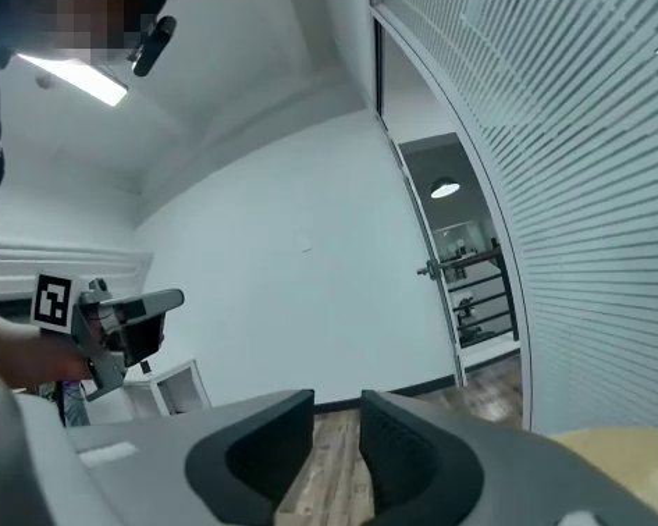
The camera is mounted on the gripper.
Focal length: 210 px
Q: Camera-to-point at (452,336) range? Tell me briefly.
A: 1.37 m, roughly.
Q: How far away does the point at (331,231) sit from the point where this was shot? Tell me briefly.
A: The camera is 1.66 m from the point at (331,231).
Q: Guess how far the point at (495,184) is from the lens. Tell me briefly.
A: It's about 0.55 m away.
Q: Which is the closer of the two, the point at (412,323) or the point at (303,185)? Tell me briefly.
A: The nearer one is the point at (412,323).
Q: how far is it the point at (249,192) to the point at (495,184)
Tell me briefly.
A: About 1.84 m.
